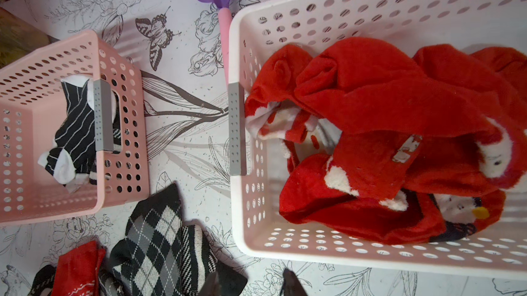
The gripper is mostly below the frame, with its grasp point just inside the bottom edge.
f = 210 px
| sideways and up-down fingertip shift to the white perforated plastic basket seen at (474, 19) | right 21.4 cm and up 11.9 cm |
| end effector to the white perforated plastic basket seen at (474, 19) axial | 17.5 cm |
